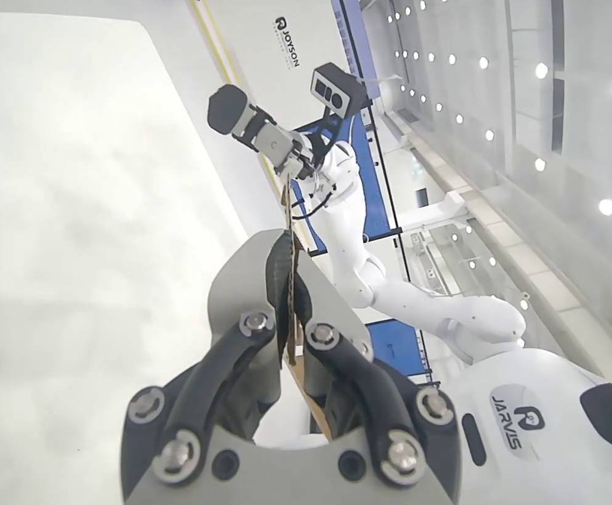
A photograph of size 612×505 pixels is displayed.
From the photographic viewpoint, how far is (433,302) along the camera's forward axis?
644 mm

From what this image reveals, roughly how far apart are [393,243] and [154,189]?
141.95 inches

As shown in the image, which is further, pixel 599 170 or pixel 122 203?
pixel 599 170

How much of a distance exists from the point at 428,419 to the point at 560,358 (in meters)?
0.562

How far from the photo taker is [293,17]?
8.083 ft

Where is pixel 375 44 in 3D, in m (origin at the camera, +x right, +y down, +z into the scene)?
(1.441, -4.329, 6.112)

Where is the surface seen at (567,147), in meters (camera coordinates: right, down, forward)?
(3.559, -1.432, 3.964)

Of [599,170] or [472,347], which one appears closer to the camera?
[472,347]

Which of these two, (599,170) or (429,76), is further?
(429,76)

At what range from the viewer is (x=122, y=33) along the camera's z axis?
0.499 m

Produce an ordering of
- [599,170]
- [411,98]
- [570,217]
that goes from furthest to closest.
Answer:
1. [411,98]
2. [570,217]
3. [599,170]

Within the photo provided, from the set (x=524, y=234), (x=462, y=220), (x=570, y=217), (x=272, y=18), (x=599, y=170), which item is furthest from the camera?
(x=462, y=220)

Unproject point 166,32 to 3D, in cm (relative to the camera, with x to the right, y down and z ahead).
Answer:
(-91.2, -144.2, 184.8)

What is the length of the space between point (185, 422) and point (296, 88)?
10.322 feet

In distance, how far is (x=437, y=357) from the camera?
15.741ft

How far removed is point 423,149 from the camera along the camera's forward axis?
6.630 metres

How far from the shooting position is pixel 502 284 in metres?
5.405

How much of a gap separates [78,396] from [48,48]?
432 millimetres

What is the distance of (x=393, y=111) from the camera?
22.933 feet

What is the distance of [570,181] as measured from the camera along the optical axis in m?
4.104

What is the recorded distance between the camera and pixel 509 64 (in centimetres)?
431.2

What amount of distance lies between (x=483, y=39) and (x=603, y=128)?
236.1cm

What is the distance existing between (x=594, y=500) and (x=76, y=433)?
0.571 metres
